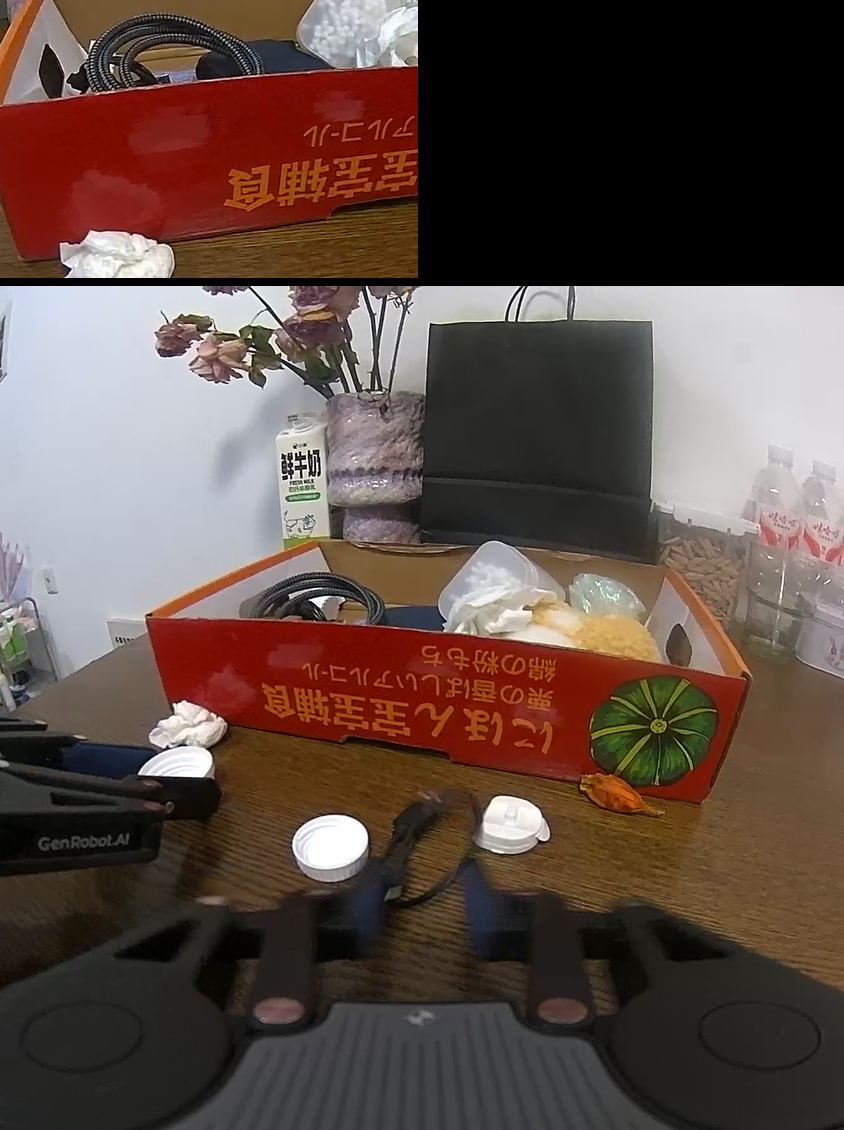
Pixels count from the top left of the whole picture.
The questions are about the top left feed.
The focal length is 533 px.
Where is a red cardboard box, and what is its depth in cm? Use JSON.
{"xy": [289, 167], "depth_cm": 20.4}
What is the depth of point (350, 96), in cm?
19.0
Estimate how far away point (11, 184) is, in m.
0.186
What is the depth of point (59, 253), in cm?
21.0
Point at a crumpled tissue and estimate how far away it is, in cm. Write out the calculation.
Location: (115, 270)
Opposite edges: (65, 276), (174, 266)
Size in pixels = √((174 − 65)² + (276 − 266)²) = 109 px
Actual size ≈ 4.0 cm
Distance = focal length × actual size / size in pixels = 533 × 4.0 / 109 = 19.6 cm
